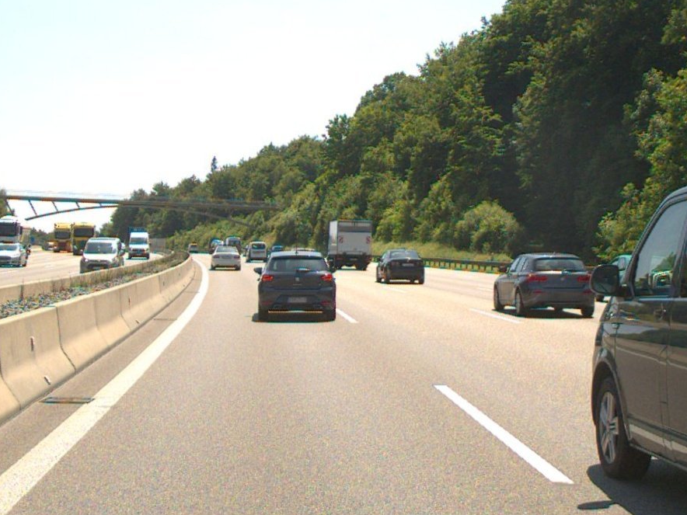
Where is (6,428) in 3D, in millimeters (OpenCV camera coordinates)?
(-2875, 1387, 10603)

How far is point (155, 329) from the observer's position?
23.9m

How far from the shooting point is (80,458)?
9.19 m

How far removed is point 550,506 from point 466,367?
8751 mm

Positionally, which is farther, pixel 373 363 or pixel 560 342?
pixel 560 342

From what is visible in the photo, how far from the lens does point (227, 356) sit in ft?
59.8

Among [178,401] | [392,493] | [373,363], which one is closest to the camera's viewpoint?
[392,493]

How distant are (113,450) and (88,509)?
2253mm

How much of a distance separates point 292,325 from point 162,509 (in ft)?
57.9

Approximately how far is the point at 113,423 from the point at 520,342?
11.2 m

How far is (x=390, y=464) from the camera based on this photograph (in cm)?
907

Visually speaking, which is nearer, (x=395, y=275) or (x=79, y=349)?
(x=79, y=349)

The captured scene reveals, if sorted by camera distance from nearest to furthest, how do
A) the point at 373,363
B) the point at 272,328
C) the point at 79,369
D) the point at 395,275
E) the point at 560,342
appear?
the point at 79,369
the point at 373,363
the point at 560,342
the point at 272,328
the point at 395,275

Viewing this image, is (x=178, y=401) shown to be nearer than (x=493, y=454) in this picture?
No

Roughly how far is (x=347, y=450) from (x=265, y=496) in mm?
1833

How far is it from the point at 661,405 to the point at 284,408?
5.18 meters

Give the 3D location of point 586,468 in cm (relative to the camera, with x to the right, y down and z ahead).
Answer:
(175, 145, 916)

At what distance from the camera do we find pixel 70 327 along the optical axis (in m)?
15.8

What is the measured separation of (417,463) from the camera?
920 centimetres

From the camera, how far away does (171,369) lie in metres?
16.1

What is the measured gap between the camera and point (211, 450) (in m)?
9.62

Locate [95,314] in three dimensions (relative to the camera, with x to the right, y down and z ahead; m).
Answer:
(-3.71, 0.81, 18.66)

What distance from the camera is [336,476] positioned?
8562mm
